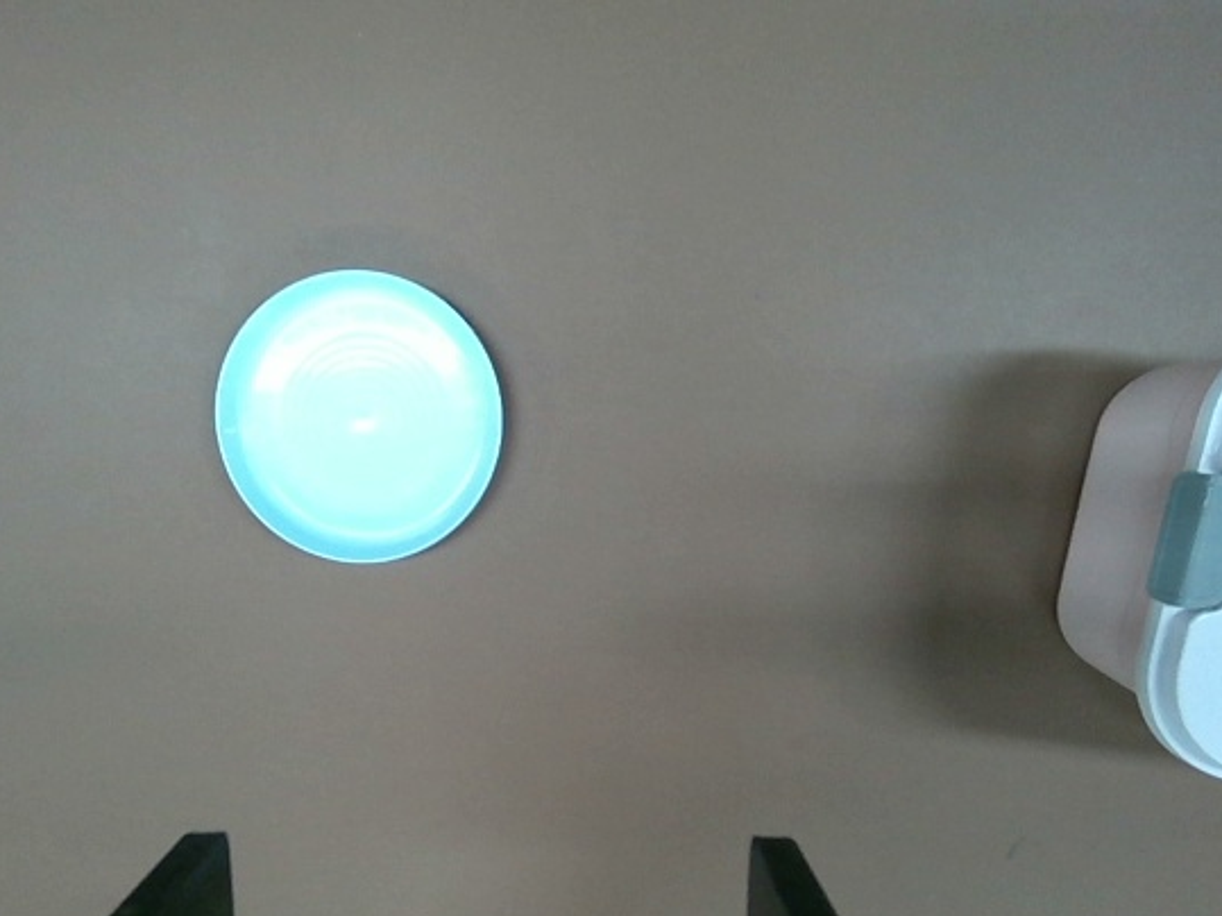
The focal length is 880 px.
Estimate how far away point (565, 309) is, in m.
0.559
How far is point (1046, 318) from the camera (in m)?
0.549
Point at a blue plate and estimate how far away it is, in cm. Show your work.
Location: (359, 397)
Opposite edges: (359, 270), (359, 561)
Size in pixels = 561 - 270 = 291 px
Actual size ≈ 18.4 cm
Distance = focal length · actual size / size in pixels = 880 · 18.4 / 291 = 55.6 cm
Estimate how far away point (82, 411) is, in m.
0.582
